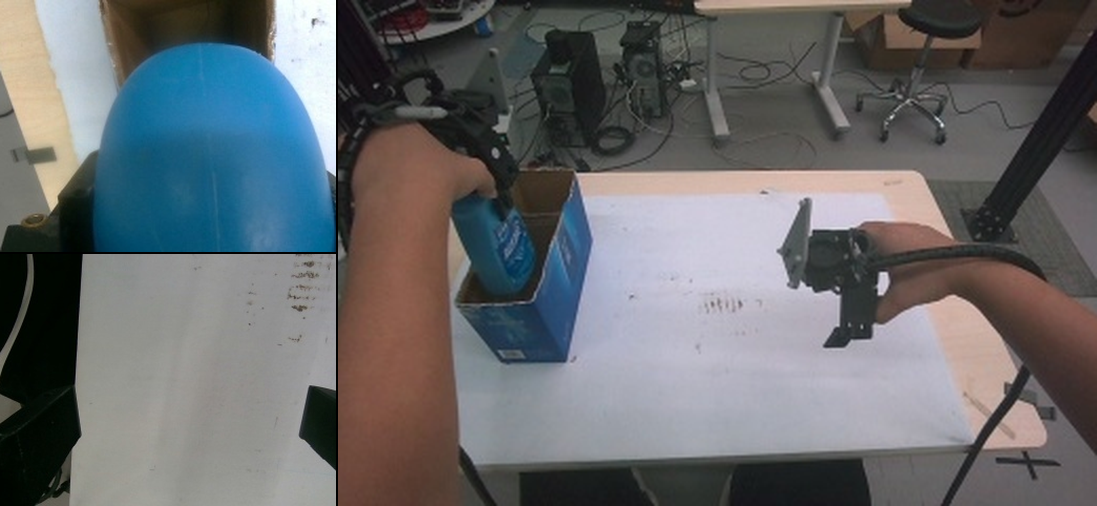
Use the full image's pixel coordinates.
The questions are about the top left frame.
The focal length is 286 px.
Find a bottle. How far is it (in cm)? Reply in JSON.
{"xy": [210, 163], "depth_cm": 6.6}
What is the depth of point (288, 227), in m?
0.063
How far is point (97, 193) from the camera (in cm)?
7.6
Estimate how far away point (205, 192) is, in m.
0.064
